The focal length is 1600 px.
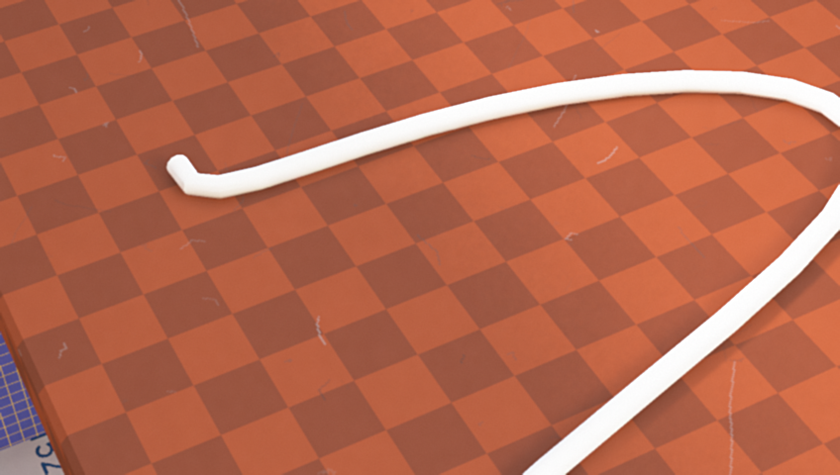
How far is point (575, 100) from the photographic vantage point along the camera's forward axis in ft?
1.457

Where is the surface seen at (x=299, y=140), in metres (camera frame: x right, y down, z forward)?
(-0.033, -0.027, 0.439)

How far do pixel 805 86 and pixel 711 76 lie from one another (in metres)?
0.026

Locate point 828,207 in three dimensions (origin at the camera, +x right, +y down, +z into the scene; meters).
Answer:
(0.104, -0.008, 0.407)

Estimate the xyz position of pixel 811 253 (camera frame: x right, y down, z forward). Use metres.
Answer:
(0.097, 0.004, 0.397)

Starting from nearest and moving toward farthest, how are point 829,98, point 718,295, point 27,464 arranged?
point 718,295
point 829,98
point 27,464

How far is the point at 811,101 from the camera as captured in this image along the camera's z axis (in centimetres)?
43.9

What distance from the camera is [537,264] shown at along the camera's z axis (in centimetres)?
40.3

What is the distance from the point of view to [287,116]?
44.7 cm

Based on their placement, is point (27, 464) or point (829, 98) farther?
point (27, 464)

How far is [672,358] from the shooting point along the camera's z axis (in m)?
0.371

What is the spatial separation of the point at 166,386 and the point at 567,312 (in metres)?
0.098

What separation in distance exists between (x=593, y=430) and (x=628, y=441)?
1.0cm

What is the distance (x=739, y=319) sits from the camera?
38.1 cm

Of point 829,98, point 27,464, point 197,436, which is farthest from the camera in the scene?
point 27,464

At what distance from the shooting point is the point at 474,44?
1.535 feet

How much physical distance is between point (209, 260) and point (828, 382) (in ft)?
0.510

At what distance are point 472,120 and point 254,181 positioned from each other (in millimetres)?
63

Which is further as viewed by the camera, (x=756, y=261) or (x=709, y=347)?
(x=756, y=261)

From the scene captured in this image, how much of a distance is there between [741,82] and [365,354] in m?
0.139

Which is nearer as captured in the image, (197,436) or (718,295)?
(197,436)

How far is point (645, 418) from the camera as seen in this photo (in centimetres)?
36.6

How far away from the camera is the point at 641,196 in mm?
419
